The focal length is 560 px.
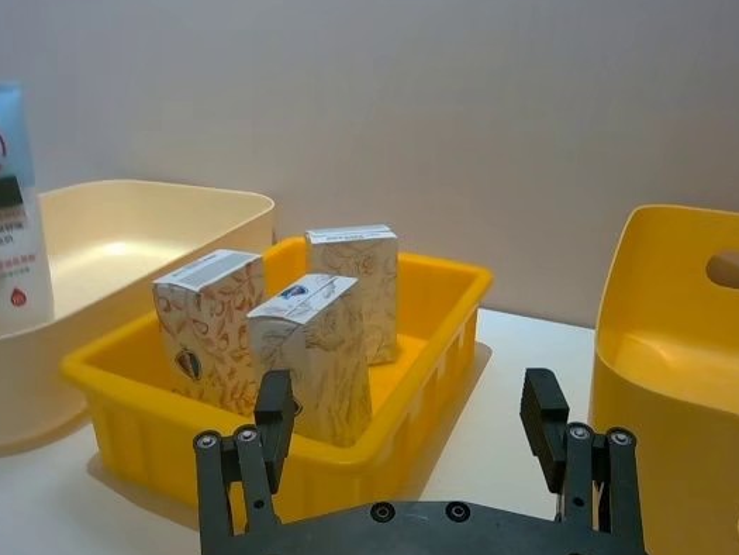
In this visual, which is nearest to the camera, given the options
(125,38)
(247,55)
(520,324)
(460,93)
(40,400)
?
(40,400)

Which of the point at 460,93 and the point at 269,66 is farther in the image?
the point at 269,66

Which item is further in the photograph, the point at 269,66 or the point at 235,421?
the point at 269,66

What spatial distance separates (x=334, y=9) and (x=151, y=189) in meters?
0.291

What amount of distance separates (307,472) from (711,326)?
0.362 metres

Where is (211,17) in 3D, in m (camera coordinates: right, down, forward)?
(-0.152, -0.251, 0.532)

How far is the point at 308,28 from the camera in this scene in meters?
0.498

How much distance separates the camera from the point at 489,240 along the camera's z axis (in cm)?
50.3

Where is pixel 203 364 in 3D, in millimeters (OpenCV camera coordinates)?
(-95, 50, 318)

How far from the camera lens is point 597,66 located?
420 mm

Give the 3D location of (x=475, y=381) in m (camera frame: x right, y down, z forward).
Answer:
(0.079, 0.077, 0.413)

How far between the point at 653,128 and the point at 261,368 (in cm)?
34.5

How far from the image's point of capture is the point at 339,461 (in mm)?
225

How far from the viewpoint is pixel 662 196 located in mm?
434

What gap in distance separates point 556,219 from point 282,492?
0.336 metres

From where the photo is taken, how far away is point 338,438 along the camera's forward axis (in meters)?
0.302

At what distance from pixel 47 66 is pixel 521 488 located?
67.3 cm

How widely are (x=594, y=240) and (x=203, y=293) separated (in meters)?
0.328

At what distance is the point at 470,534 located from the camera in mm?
112

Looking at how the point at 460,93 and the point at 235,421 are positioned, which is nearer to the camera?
the point at 235,421

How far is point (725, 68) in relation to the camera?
38.9 centimetres

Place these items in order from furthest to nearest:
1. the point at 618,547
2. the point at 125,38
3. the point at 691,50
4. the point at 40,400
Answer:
the point at 125,38
the point at 691,50
the point at 40,400
the point at 618,547

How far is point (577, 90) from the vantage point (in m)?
0.431
